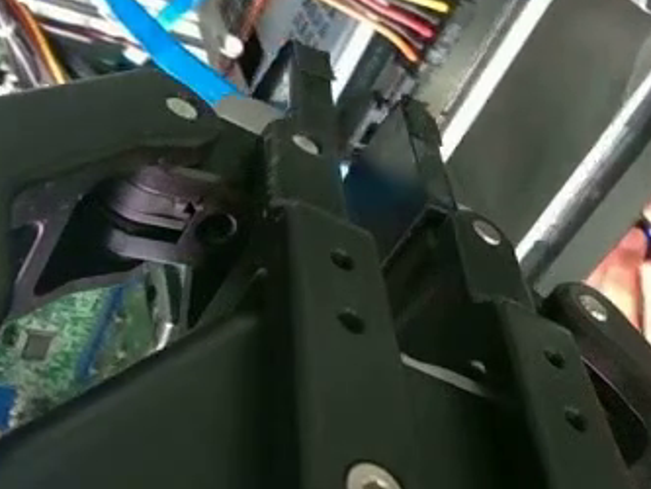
The distance from the camera to the spot at 231,69 is 28.2 centimetres.
The picture puts the spot at 384,421 at a depth of 7.3 centimetres.
Between the spot at 495,214 and the spot at 624,378, the one lying at greater depth is the spot at 495,214.
The spot at 208,439 sits 7.1 centimetres from the camera.
The spot at 106,409 lies at roughly 6.9 centimetres from the camera.
Measured in 3D, the distance from the spot at 208,439 to the spot at 495,214 is 22.2 centimetres.
The distance between the lens and the spot at 153,347 is 35.8 centimetres.
From the spot at 624,378 to the spot at 231,69 it is 20.5 centimetres.
